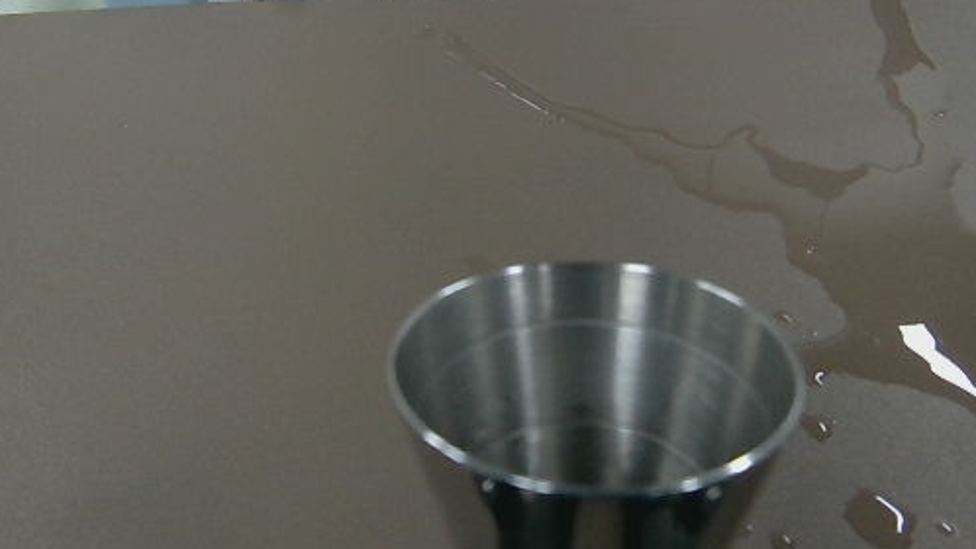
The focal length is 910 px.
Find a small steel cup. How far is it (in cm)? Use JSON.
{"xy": [596, 408], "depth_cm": 21.4}
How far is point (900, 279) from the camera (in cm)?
30.5
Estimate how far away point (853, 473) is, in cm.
24.4
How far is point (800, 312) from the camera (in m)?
0.294
